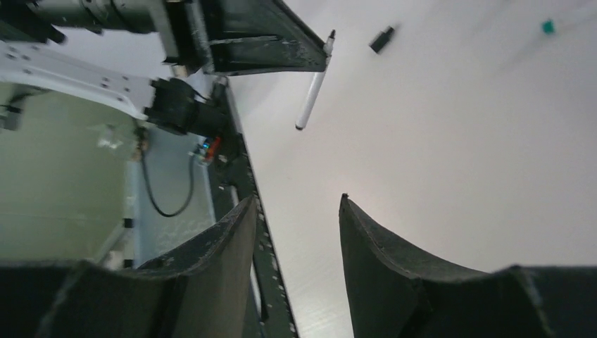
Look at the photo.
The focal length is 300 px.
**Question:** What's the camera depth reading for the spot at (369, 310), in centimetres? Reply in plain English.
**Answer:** It's 8.6 cm away.

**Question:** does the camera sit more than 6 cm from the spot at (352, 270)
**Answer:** Yes

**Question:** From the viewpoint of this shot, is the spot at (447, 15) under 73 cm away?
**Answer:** Yes

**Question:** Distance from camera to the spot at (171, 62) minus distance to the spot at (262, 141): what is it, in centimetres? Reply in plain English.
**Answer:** About -31.9 cm.

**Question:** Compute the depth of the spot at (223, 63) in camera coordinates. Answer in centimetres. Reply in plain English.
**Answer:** Estimated at 21.2 cm.

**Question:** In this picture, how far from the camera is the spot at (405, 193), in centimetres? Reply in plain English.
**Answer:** The depth is 32.1 cm.

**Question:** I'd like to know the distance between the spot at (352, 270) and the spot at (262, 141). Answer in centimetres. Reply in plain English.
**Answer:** My estimate is 41.9 cm.

